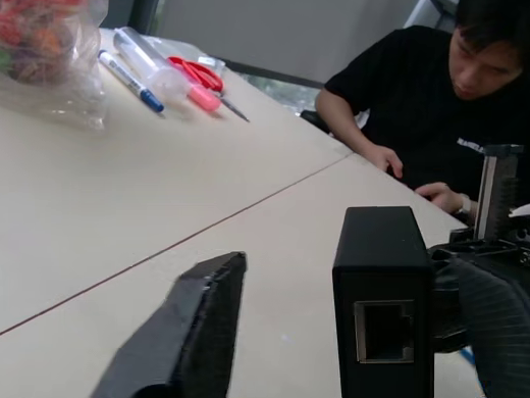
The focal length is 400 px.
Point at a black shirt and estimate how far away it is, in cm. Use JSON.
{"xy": [437, 132], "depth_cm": 92.9}
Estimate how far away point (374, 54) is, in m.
0.961
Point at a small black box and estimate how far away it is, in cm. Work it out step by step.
Position in the image: (383, 277)
Opposite edges: (338, 343), (431, 342)
Apparent span = sqrt((431 - 338)**2 + (343 - 342)**2) = 93 px
True span ~ 2.1 cm
Distance = focal length * true span / apparent span = 400 * 2.1 / 93 = 9.0 cm
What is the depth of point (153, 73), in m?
0.459
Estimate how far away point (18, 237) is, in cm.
22.3
